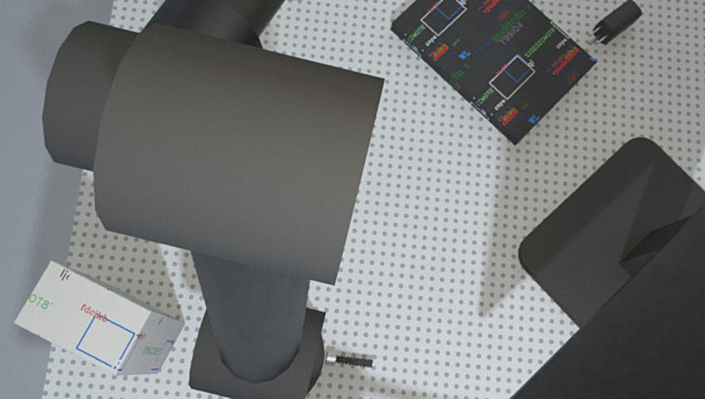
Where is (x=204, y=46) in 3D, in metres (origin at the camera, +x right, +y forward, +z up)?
(-0.056, 0.278, 0.058)

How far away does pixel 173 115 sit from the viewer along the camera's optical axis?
26.0cm

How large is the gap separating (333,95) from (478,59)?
60.9 cm

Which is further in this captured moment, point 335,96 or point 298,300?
point 298,300

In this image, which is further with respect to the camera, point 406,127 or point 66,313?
point 406,127

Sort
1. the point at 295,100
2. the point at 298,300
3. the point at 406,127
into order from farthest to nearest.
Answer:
the point at 406,127 → the point at 298,300 → the point at 295,100

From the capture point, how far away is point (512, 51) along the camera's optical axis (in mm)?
851

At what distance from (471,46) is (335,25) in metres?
0.163

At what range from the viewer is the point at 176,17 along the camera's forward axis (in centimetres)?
42.2

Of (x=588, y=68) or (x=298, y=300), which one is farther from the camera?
(x=588, y=68)

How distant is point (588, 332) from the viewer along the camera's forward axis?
2.008ft

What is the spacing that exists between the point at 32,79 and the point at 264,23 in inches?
52.75

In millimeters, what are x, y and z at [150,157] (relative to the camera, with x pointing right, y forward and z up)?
(-72, 261, 15)

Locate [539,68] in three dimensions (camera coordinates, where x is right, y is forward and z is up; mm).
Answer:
(217, 848, 152)

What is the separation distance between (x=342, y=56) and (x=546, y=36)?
0.791 feet

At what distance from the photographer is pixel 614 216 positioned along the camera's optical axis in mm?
823

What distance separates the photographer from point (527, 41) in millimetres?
855

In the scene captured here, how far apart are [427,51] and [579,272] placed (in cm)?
30.4

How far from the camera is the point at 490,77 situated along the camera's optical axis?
842mm

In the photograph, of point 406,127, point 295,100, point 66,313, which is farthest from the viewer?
point 406,127

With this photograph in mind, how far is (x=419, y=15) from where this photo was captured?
0.855m

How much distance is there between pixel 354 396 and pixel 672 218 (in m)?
0.409

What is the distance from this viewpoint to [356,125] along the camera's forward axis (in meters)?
0.263
